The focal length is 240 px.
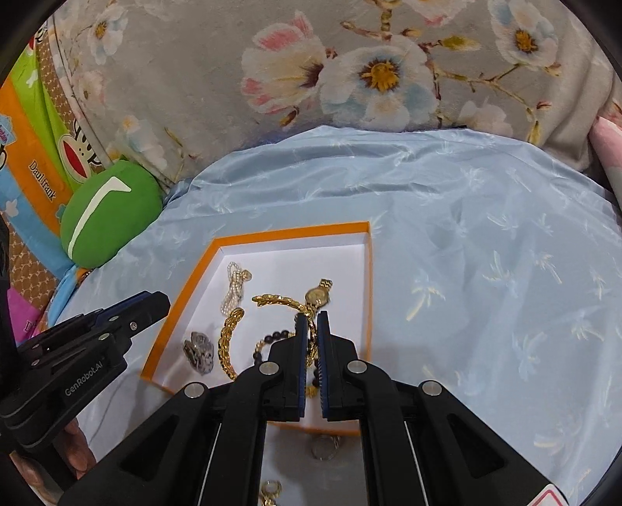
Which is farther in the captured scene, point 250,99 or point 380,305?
point 250,99

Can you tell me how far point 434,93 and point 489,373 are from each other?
1.463ft

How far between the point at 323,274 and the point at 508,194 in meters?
0.286

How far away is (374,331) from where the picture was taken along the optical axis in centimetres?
19.6

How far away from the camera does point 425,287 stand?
0.211 metres

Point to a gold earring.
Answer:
[270, 491]

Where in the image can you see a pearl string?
(233, 288)

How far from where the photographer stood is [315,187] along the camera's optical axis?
0.380 metres

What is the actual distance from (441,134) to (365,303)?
0.360 m

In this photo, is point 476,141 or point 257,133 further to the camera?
point 257,133

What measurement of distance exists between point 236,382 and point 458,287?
0.675ft

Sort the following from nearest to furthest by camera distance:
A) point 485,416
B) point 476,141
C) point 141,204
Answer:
point 485,416 < point 476,141 < point 141,204

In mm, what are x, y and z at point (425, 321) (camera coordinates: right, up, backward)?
(97, -51, -187)

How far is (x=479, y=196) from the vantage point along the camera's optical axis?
10.28 inches

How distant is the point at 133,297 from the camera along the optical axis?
138 mm

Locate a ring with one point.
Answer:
(325, 448)

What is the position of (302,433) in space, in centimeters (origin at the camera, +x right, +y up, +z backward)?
(-0.8, -12.6, -14.4)

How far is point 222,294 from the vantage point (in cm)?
27.3

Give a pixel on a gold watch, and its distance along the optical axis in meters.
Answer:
(320, 296), 0.229 meters

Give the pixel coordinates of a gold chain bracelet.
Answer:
(228, 343)

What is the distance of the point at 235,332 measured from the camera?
22.9cm

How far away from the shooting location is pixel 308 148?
37.6cm

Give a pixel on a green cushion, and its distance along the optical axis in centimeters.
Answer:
(111, 212), 45.3 centimeters
